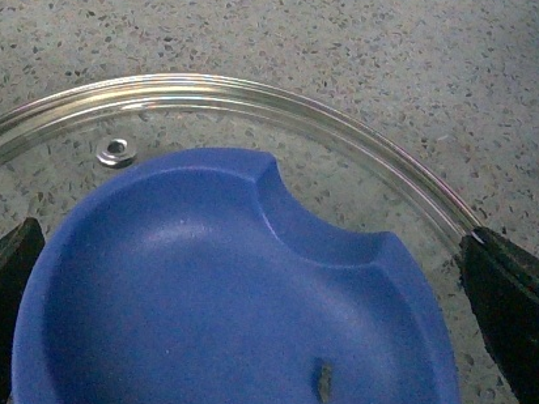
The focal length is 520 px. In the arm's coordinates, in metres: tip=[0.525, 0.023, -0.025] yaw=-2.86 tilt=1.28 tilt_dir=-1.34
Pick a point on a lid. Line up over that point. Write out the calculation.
Lid: at (28, 165)
Where the gripper would land: (246, 243)
Offset right in the picture ≈ -0.050 m
Offset up in the picture ≈ 0.032 m
Picture right, in the arm's axes = (cos(yaw), sin(yaw)) = (cos(-2.86), sin(-2.86)) = (-0.961, -0.278)
Picture up, in the arm's axes = (-sin(yaw), cos(yaw)) = (0.278, -0.961)
Move = offset right · picture right + offset up · picture up = -0.050 · (-0.961, -0.278) + 0.032 · (0.278, -0.961) = (0.057, -0.017) m
Goal = tip + move = (0.525, 0.023) + (0.057, -0.017) = (0.582, 0.006) m
Distance to move = √(0.057² + (-0.017)²) = 0.059 m
Lined up before moving (within 0.02 m)? 0.059 ≥ 0.02, so no
